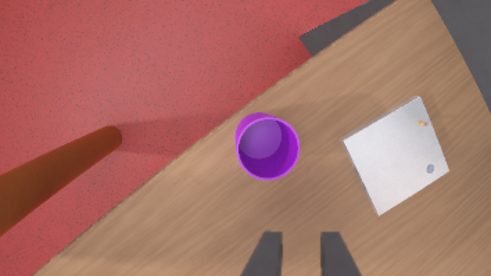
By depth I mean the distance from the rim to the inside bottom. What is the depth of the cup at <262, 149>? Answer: 9.2 centimeters
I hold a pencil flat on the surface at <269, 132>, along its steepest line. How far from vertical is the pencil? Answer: 90°
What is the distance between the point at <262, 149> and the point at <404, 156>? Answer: 19.6 centimeters
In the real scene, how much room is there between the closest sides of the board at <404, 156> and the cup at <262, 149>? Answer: 7.7 centimeters
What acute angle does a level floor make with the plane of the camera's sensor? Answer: 9°
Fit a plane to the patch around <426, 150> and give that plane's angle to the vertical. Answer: 90°
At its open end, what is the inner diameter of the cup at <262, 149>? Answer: 6.3 centimeters
